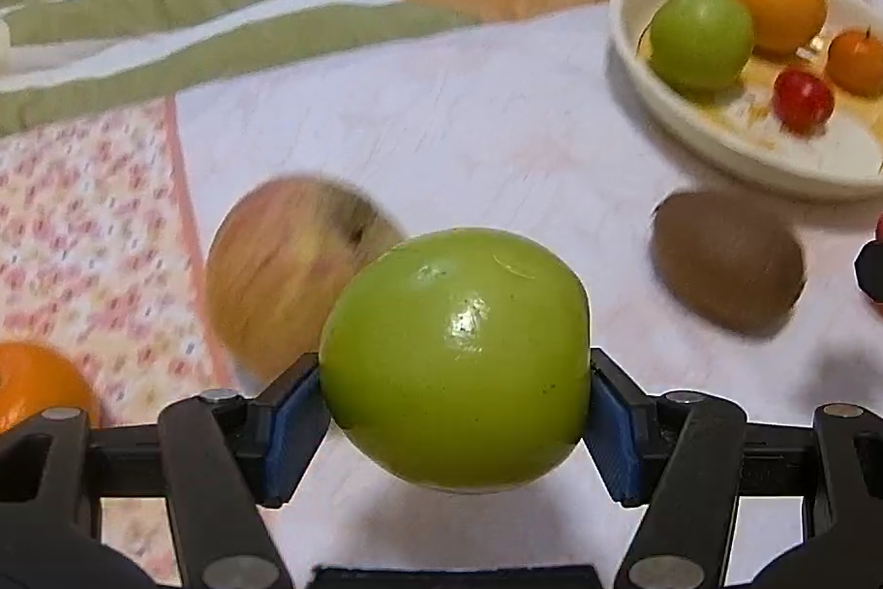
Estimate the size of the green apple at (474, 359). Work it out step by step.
True size ≈ 4.9 cm
Edge pixels: (319, 359), (589, 359)
Size in the image = 589 - 319 = 270 px
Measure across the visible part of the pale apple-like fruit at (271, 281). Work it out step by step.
True size ≈ 6.2 cm
Edge pixels: (224, 343), (345, 186)
Size in the image = √((345 - 224)² + (343 - 186)²) = 198 px
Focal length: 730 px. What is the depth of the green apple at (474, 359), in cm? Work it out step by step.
Distance from the camera = focal length · true size / size in the image = 730 · 4.9 / 270 = 13.2 cm
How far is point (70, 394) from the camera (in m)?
0.207
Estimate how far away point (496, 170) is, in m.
0.322
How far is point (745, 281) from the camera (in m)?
0.252
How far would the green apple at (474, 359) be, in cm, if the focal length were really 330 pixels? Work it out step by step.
Distance from the camera = focal length · true size / size in the image = 330 · 4.9 / 270 = 6.0 cm
